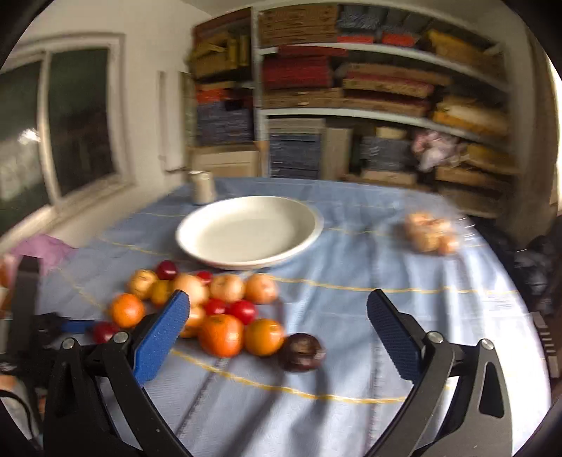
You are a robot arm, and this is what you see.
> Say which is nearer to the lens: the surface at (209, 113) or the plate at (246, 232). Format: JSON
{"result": "plate at (246, 232)"}
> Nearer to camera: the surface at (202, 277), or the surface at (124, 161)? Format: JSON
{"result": "surface at (202, 277)"}
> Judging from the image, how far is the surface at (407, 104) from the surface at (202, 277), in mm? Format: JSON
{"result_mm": 1468}
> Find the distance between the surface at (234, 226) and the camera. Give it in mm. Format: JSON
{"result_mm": 444}
